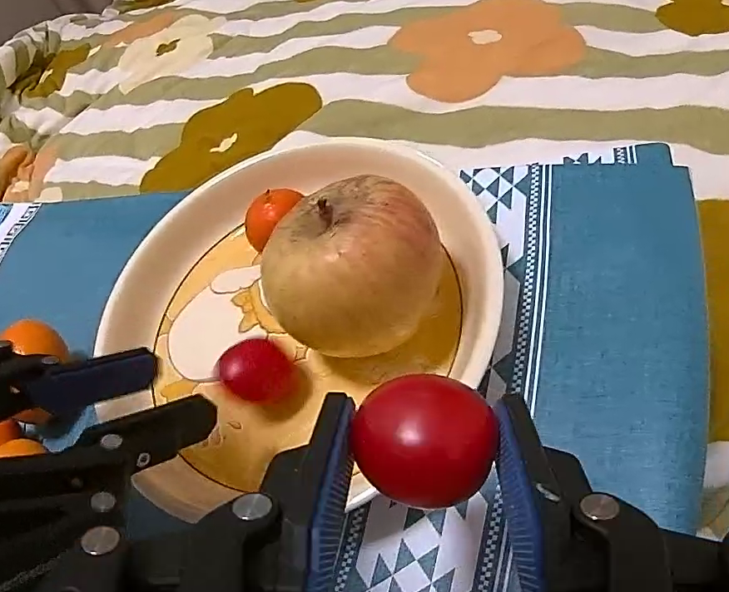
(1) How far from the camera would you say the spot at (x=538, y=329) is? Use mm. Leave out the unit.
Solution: 205
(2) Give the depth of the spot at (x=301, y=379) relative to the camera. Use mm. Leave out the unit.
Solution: 225
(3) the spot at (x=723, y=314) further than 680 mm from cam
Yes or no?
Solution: no
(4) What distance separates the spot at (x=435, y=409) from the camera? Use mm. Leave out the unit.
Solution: 109
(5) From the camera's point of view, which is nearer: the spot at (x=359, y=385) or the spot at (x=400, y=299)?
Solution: spot at (x=400, y=299)
